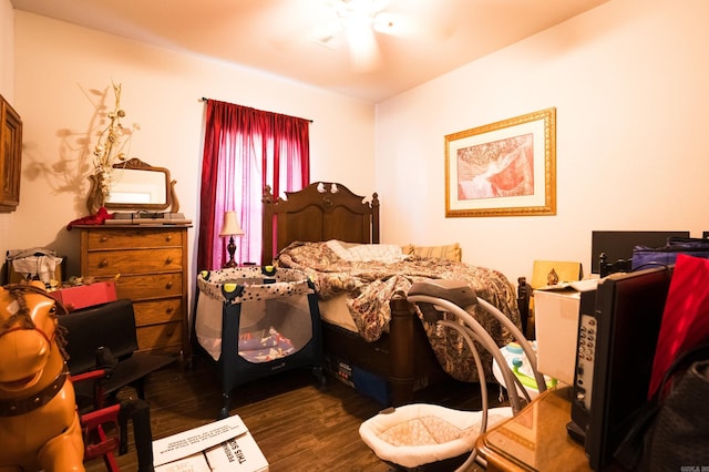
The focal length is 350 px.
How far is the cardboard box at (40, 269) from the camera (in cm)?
228.5
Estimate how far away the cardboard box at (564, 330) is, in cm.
79.2
